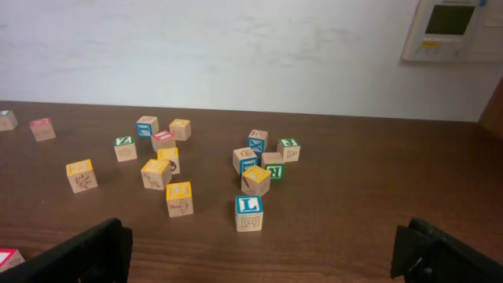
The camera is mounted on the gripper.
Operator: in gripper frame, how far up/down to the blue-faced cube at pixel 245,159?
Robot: Shift 123 millimeters down.
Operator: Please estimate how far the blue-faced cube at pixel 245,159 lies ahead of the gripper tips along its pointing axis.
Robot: 280 millimeters from the fingertips.
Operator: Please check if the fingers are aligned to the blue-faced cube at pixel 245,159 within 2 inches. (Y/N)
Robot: N
